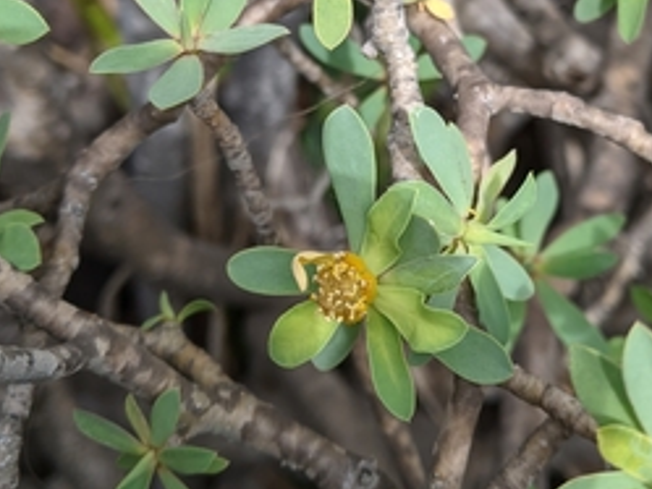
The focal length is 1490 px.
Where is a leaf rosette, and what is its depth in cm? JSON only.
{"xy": [370, 283], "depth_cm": 31.8}
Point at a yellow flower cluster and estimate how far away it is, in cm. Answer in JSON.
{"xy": [339, 283], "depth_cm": 31.8}
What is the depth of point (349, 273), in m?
0.317
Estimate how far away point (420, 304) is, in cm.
30.9
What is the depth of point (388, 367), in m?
0.320
